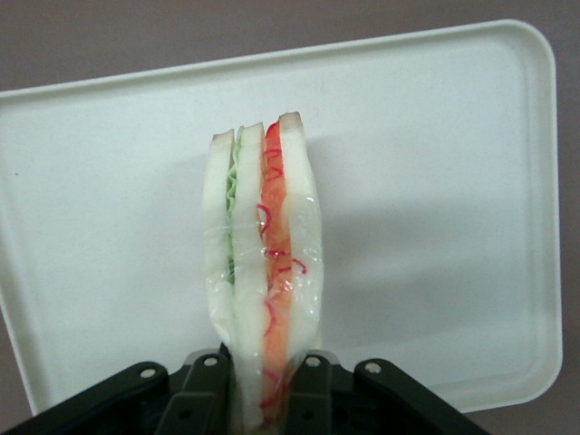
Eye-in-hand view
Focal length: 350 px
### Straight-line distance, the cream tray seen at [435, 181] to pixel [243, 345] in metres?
0.183 m

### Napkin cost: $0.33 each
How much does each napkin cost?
$0.33

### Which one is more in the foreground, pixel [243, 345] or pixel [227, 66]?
pixel [243, 345]

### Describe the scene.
A wrapped sandwich with white bread and red, orange and green fillings stands between black gripper fingers. Behind it is a pale rectangular tray with rounded corners. The tray rests on a plain brownish-grey surface.

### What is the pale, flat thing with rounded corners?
A tray

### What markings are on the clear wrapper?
Thin red squiggly lines

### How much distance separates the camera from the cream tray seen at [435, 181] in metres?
0.241 m

